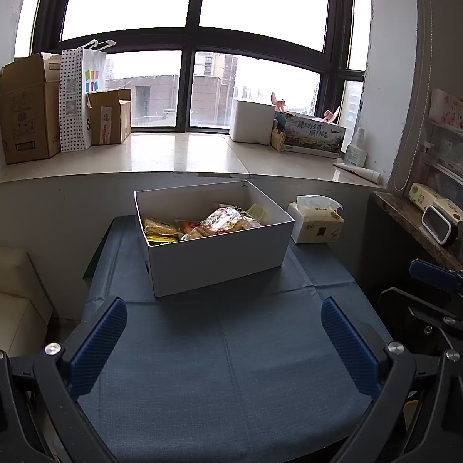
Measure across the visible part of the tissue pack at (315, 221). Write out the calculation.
Actual size ≈ 12.5 cm
Endpoints: (314, 195), (316, 242)
Size in the image = √((316 - 314)² + (242 - 195)²) = 47 px
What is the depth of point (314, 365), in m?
0.32
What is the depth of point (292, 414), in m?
0.25
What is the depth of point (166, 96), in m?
0.97
